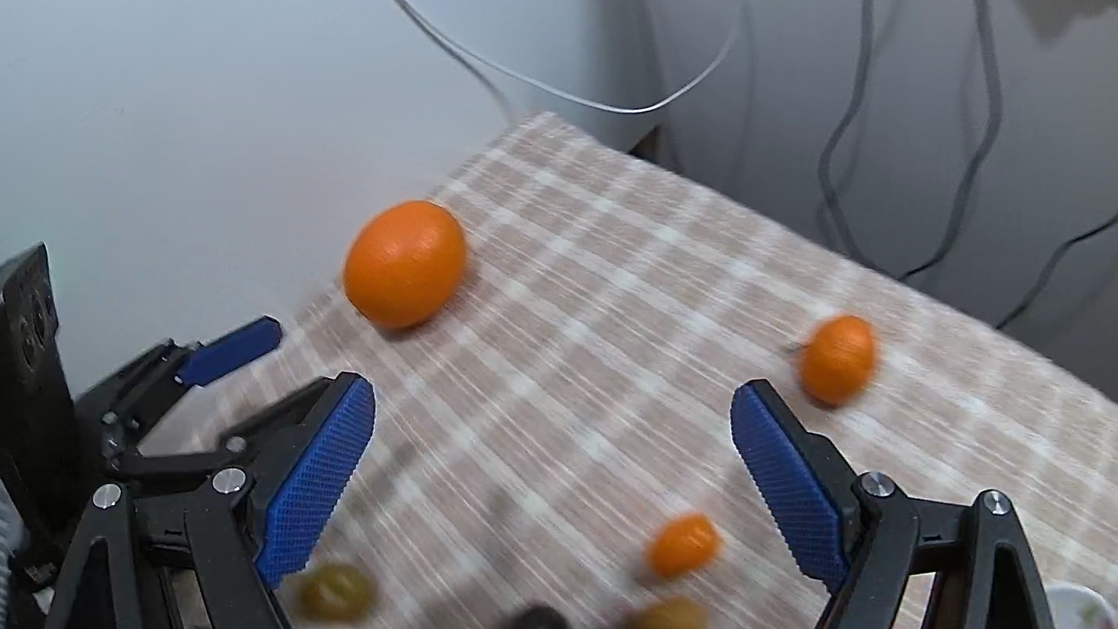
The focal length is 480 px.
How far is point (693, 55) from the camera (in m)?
0.432
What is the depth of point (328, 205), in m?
0.302
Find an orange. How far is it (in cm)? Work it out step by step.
Location: (408, 262)
Edge pixels: (367, 224), (444, 302)
Span in the image = sqrt((444 - 367)**2 + (302 - 224)**2) = 110 px
Actual span ~ 5.9 cm
Depth = focal length * actual span / span in the image = 480 * 5.9 / 110 = 25.7 cm
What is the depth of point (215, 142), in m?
0.228
